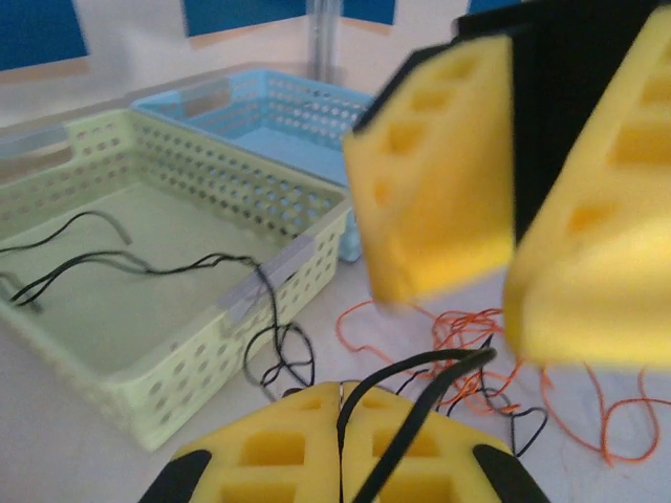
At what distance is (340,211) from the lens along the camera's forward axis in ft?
0.960

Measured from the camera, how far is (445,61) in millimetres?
95

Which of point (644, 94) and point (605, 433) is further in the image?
point (605, 433)

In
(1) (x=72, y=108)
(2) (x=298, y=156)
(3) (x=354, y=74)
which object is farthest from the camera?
(3) (x=354, y=74)

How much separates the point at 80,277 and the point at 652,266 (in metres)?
0.380

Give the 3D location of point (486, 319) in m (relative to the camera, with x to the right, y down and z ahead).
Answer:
(0.119, 0.054, 0.325)

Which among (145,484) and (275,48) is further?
(275,48)

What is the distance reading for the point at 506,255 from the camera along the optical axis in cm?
11.0

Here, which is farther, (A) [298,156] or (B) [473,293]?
(A) [298,156]

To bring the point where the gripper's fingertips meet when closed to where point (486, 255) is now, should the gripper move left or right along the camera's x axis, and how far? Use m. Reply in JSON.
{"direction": "right", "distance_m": 0.035}

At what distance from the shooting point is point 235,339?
0.249 m

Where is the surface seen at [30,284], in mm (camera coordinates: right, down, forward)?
(-240, 26, 321)

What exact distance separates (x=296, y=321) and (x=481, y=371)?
0.455ft

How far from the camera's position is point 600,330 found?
4.9 centimetres

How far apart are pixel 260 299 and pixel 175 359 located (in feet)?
0.186

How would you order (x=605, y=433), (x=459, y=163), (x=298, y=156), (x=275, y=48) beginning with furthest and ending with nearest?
(x=275, y=48) → (x=298, y=156) → (x=605, y=433) → (x=459, y=163)

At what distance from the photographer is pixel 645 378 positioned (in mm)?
292

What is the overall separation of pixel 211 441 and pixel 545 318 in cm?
5.4

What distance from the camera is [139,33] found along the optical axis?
44.7cm

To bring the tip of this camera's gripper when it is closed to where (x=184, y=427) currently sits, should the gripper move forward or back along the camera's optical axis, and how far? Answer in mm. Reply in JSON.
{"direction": "forward", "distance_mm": 151}

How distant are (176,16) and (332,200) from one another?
336mm

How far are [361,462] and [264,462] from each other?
18mm

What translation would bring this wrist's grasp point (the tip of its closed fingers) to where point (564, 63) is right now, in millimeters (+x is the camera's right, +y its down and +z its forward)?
(53, -79, 3)

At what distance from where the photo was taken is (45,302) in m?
0.312

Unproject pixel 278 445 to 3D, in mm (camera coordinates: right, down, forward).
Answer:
(-10, 35, 73)

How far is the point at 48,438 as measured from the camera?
0.772 feet

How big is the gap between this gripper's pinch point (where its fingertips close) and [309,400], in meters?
0.014
